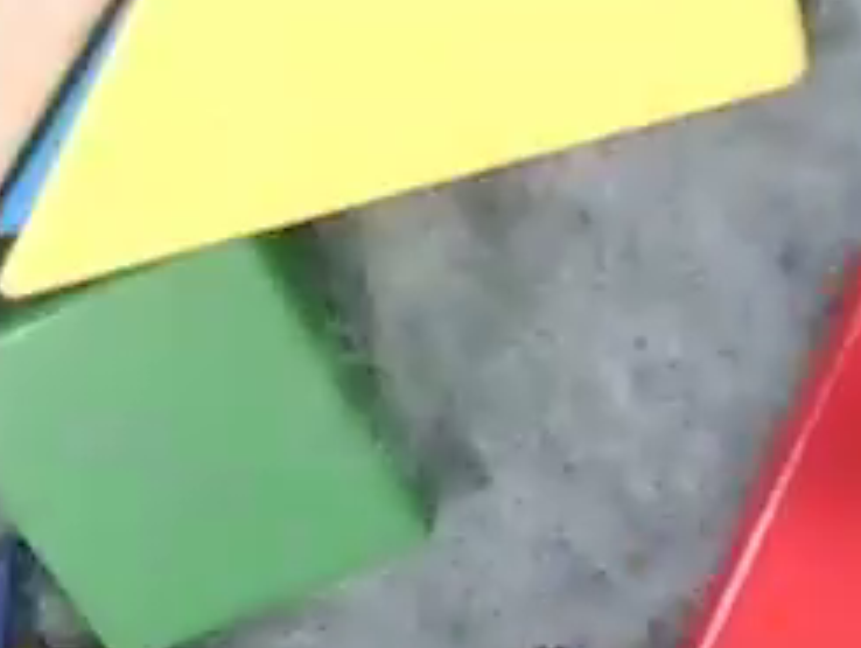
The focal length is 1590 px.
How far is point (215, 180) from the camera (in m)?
0.137
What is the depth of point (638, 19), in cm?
13.2
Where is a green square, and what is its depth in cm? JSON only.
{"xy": [166, 425], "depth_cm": 15.0}
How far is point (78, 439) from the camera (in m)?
0.151
